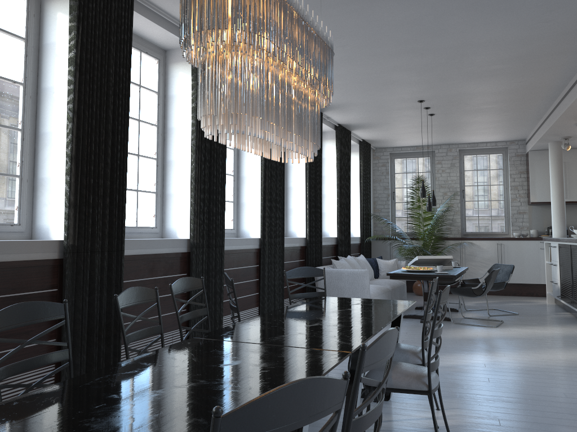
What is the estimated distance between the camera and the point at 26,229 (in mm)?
3696

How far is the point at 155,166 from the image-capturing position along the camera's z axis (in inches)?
200

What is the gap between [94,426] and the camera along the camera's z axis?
143 cm

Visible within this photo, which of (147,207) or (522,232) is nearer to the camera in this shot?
(147,207)

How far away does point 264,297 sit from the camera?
6.31 metres

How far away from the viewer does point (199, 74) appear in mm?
2223

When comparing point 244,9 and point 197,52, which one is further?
point 197,52

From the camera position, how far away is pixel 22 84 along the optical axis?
370 centimetres

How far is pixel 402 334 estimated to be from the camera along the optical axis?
6253mm

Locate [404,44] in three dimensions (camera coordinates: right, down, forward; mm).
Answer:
(1254, -1641, 5408)

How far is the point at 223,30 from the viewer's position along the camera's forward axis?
2.05 meters

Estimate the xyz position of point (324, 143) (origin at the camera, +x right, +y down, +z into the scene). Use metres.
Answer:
(0.69, -1.00, 9.44)

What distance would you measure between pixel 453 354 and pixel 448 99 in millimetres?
3988

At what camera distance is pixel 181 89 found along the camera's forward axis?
5163 millimetres

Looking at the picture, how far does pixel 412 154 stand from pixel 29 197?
9.34m

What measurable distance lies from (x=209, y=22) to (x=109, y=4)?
2.34 meters

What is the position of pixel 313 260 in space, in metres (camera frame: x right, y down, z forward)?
(0.39, 1.01, 7.81)

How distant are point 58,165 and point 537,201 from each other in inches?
373

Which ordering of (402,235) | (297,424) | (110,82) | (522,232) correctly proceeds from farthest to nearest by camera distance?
1. (402,235)
2. (522,232)
3. (110,82)
4. (297,424)

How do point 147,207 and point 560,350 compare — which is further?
point 560,350

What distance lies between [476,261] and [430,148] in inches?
108

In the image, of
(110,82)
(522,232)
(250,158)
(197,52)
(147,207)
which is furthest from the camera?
(522,232)

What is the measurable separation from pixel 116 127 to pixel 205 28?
6.94 ft
